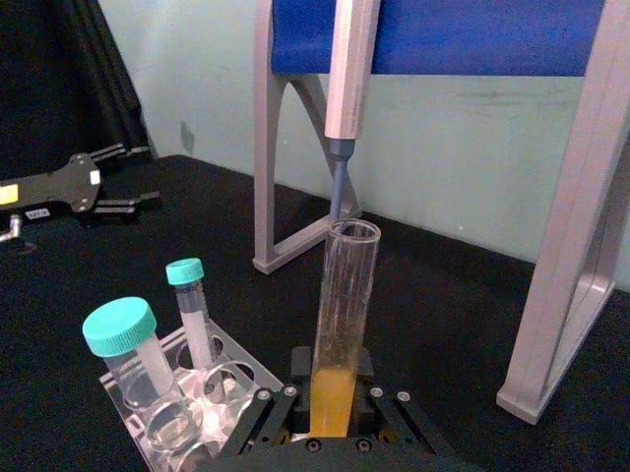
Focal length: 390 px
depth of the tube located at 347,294 0.123 m
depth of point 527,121 0.343 m
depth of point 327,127 0.285 m
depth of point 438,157 0.422 m
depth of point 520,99 0.339 m
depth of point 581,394 0.262 m
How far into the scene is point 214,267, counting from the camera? 0.463 m
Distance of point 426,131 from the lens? 0.417 m
